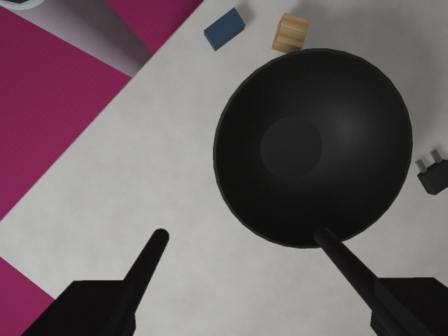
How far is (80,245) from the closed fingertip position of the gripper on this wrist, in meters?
0.29

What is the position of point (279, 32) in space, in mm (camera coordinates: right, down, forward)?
(60, -146, 260)

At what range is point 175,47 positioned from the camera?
288mm

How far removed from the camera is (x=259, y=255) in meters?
0.34

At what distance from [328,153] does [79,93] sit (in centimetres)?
95.8

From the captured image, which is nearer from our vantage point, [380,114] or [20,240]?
[380,114]

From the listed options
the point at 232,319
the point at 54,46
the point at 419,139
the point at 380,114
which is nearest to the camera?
the point at 380,114

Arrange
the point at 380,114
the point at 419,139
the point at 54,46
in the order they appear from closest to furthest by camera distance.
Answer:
the point at 380,114 → the point at 419,139 → the point at 54,46

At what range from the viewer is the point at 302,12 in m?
0.28

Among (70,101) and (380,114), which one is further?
(70,101)

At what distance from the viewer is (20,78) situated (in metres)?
0.91

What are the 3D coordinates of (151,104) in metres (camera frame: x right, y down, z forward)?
(-0.090, -0.078, 0.299)

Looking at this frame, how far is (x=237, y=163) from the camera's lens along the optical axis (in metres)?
0.29

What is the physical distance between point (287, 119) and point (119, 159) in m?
0.22

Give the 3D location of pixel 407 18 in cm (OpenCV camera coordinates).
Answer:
(21.8, -17.8, 28.8)

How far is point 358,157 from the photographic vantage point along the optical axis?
0.951 ft

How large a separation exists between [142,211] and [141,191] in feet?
0.09

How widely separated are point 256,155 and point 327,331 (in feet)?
0.95

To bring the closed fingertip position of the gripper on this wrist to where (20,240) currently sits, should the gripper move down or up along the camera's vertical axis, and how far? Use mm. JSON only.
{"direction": "down", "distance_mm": 62}

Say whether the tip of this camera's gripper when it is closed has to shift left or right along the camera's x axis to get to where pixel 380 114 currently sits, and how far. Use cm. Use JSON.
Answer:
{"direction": "right", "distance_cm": 15.8}

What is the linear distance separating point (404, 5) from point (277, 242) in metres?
0.31

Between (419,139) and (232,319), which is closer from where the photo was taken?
(419,139)

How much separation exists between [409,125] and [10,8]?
1.420 feet

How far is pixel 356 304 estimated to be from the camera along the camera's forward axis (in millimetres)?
355

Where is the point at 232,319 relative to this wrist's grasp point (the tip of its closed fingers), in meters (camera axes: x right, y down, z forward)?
(0.003, 0.186, 0.226)

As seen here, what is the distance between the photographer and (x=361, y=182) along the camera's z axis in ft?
0.93

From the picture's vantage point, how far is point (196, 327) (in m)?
0.35
